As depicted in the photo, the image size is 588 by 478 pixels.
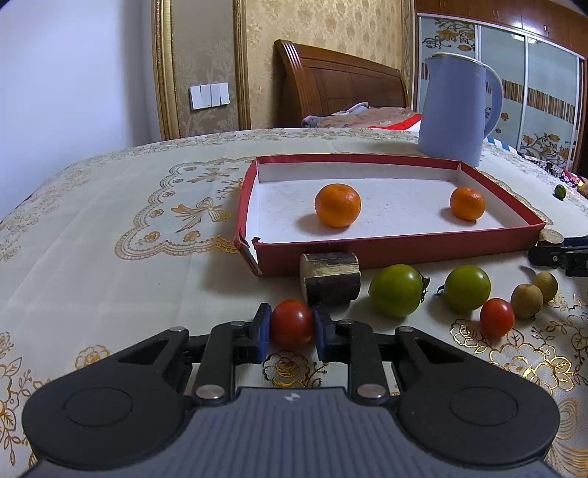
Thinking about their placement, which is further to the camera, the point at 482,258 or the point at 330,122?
the point at 330,122

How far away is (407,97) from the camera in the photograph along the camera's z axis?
7.580ft

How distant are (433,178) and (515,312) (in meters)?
0.27

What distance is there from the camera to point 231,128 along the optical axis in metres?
1.04

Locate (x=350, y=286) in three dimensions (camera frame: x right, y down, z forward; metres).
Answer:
(0.035, 0.025, 0.161)

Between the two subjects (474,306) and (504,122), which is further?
(504,122)

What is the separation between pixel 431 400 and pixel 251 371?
0.11 meters

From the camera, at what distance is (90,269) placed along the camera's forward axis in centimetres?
20.7

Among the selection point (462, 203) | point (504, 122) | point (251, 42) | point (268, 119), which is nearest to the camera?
point (462, 203)

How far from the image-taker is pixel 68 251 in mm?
231

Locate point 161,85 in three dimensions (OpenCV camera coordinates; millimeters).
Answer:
(-426, -524, 723)

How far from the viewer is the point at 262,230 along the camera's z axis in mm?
255

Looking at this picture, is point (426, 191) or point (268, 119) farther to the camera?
point (268, 119)

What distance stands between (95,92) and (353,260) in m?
0.95

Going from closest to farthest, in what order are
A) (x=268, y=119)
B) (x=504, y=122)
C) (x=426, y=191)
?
(x=426, y=191), (x=268, y=119), (x=504, y=122)

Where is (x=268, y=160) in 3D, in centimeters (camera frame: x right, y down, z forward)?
(-2.9, -10.5, 33.5)

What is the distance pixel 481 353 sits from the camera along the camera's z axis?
0.442 ft

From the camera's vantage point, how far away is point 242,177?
1.228ft

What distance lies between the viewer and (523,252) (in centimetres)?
22.1

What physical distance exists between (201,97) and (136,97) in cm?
24.2

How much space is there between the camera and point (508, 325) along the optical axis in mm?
133

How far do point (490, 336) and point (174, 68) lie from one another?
3.397 ft

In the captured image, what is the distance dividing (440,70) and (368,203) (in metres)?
0.38
